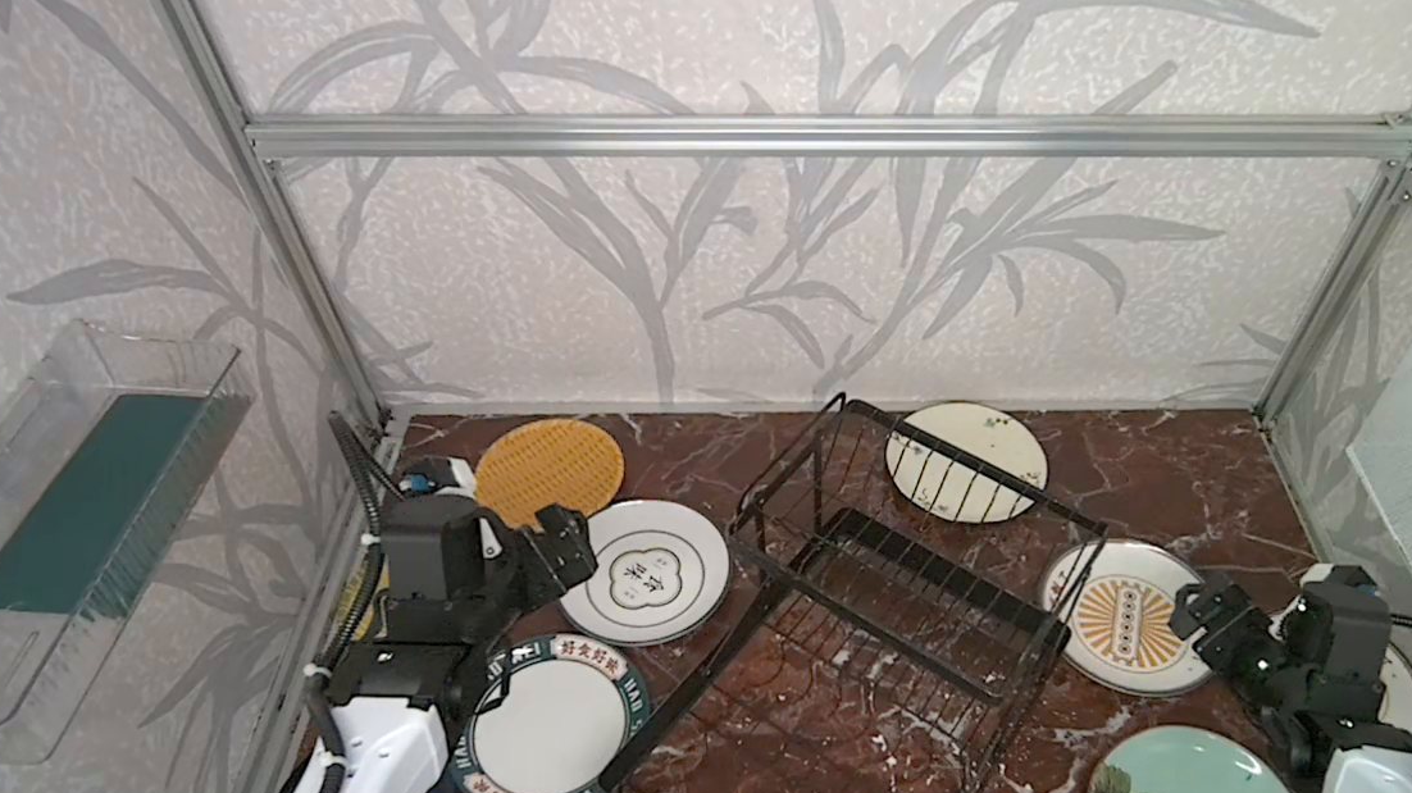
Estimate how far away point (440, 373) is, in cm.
124.3
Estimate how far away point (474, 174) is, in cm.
102.5
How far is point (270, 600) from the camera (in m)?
1.06
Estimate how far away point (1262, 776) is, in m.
0.91
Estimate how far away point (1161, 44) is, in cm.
92.7
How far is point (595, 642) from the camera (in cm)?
100.1
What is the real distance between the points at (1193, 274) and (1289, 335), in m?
0.17
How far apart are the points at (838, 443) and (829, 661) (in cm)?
24.3
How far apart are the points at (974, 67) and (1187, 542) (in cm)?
59.1
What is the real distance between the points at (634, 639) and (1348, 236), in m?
0.93
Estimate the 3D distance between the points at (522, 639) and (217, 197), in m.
0.55
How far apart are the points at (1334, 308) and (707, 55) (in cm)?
78.8
